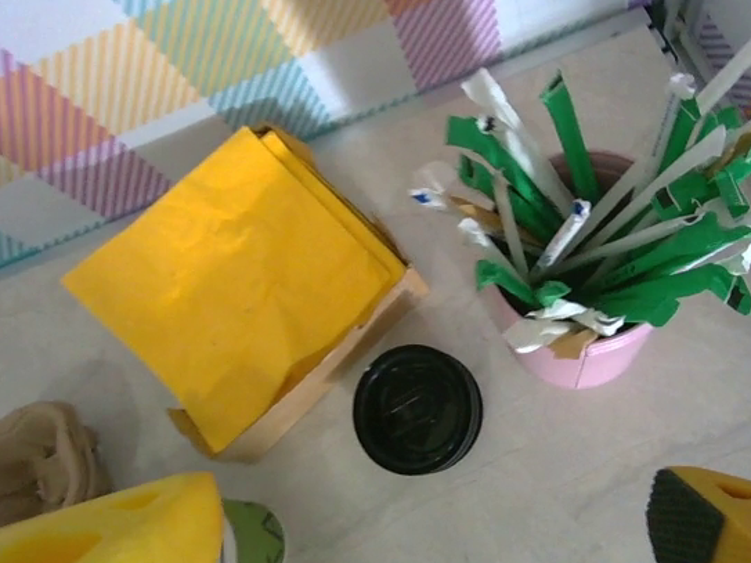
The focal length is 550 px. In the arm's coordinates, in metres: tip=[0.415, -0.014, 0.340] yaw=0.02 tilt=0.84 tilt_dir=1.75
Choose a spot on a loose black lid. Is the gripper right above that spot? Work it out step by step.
Loose black lid: pixel (418, 410)
Going straight down, the gripper lands at: (518, 501)
Gap right in the image ≈ -0.067 m
Gap up in the image ≈ 0.063 m
Image right, in the arm's axes = (cos(yaw), sin(yaw)) = (cos(0.02), sin(0.02)) = (1.000, 0.020)
Image up, in the arm's axes = (-sin(yaw), cos(yaw)) = (-0.020, 1.000)
Move = gap right · image right + gap up · image up = -0.067 · (1.000, 0.020) + 0.063 · (-0.020, 1.000) = (-0.068, 0.062) m
New position = tip + move = (0.415, -0.014) + (-0.068, 0.062) = (0.347, 0.048) m
Distance to move = √((-0.068)² + 0.062²) = 0.092 m
Lined up (within 0.02 m)? 0.092 ≥ 0.02, so no
